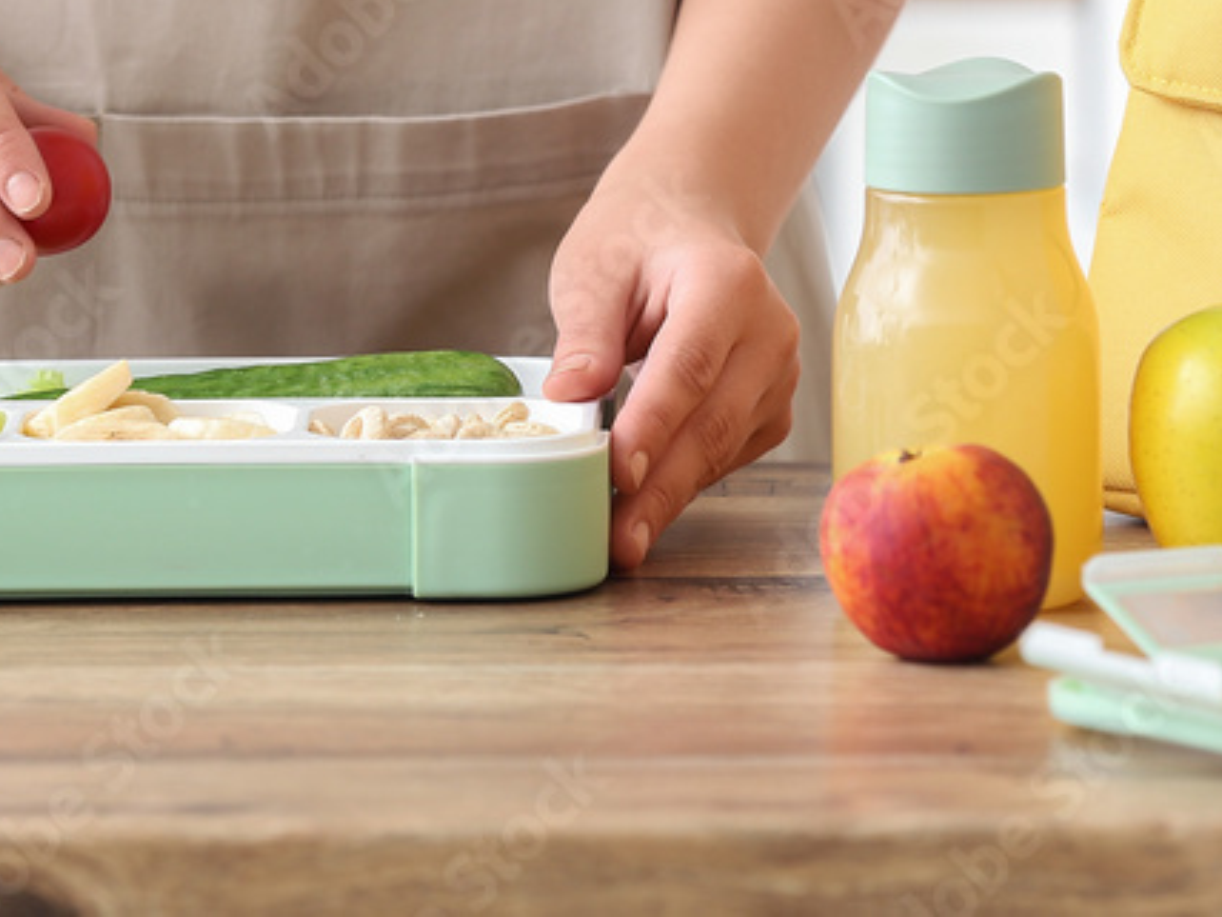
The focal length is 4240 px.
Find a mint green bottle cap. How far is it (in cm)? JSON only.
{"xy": [963, 129], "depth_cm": 117.4}
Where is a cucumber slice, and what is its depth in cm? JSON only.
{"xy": [341, 378], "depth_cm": 128.6}
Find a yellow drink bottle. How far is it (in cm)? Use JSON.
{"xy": [972, 292], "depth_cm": 117.9}
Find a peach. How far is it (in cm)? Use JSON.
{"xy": [937, 552], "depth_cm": 110.8}
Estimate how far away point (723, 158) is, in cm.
137.3
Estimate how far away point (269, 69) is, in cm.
147.3
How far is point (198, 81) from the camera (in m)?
1.470
